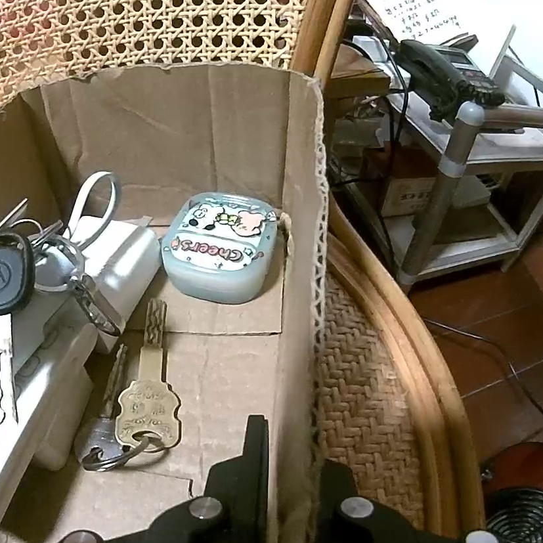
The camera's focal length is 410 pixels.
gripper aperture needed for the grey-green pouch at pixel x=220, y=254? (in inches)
2.2
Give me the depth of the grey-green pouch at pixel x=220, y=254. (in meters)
0.193
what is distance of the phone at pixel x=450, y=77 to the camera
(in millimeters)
454
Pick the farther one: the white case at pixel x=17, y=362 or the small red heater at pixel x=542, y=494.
small red heater
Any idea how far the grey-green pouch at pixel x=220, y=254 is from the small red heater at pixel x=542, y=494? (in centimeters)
50.6
